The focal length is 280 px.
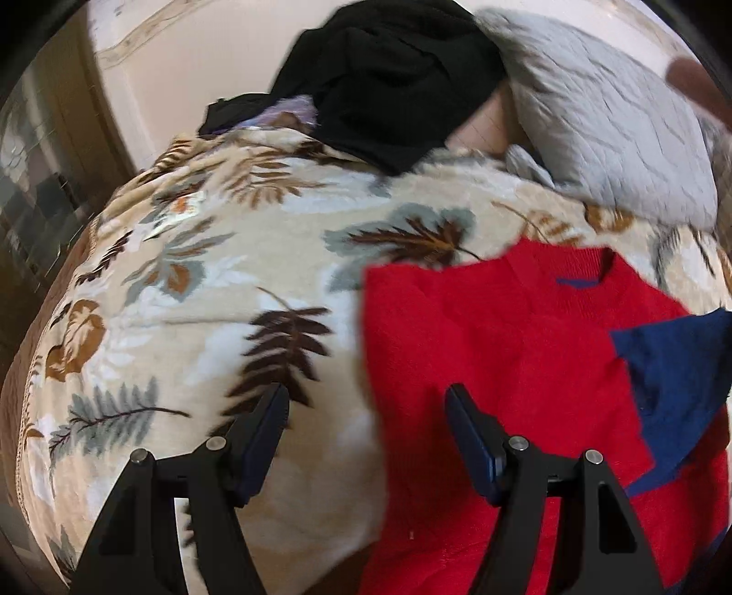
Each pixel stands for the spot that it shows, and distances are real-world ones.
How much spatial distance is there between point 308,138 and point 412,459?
16.15 inches

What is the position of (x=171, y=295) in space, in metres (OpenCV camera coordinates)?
(-0.186, -0.019, 0.223)

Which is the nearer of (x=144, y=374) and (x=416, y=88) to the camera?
(x=144, y=374)

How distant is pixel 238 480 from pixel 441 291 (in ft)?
0.54

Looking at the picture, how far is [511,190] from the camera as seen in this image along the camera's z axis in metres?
0.29

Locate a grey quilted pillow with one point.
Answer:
[608, 123]

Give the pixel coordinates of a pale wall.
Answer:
(192, 78)

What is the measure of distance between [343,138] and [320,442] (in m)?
0.38

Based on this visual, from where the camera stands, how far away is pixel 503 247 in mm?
237

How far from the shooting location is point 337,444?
148 mm

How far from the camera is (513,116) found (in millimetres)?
316

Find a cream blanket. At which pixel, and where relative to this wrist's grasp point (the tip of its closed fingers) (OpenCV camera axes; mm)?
[192, 293], offset (-159, -55, 94)

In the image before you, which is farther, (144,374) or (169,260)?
(169,260)

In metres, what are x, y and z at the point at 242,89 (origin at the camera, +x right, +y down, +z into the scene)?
(-0.354, -0.652, 0.559)

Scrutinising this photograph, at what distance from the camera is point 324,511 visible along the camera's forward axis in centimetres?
12.5

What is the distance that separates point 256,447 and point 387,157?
354mm

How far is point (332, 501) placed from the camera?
0.13 m

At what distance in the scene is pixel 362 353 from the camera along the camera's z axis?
18.2 centimetres

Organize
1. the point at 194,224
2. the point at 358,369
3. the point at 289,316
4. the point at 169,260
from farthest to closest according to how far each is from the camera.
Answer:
1. the point at 194,224
2. the point at 169,260
3. the point at 289,316
4. the point at 358,369

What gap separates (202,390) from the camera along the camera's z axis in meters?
0.17
